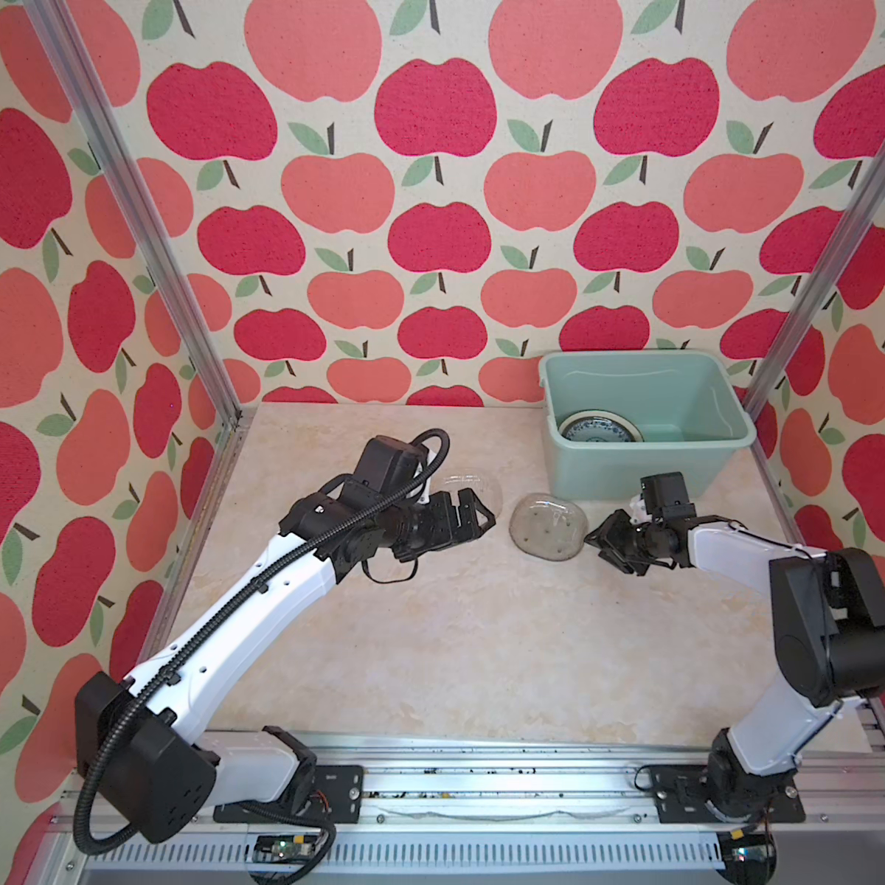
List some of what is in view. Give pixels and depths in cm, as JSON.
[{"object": "clear grey glass plate", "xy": [545, 526], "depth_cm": 104.7}]
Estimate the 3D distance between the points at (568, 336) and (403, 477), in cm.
67.5
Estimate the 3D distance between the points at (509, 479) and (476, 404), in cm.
23.2
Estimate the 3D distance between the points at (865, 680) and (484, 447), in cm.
80.0
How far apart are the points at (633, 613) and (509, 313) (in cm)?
61.3
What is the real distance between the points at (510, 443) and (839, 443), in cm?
60.8
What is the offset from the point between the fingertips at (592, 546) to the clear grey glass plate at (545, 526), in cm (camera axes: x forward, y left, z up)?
6.9, 7.5, 2.9
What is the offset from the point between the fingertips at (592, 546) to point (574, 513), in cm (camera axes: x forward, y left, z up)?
7.1, 1.7, 5.3
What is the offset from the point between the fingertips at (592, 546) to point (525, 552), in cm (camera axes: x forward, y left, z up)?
1.0, 12.0, -1.2
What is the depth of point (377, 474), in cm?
57.3
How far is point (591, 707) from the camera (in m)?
0.833
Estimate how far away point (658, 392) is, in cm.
113.4
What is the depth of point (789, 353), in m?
1.110
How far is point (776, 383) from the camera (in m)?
1.168
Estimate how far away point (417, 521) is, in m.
0.643
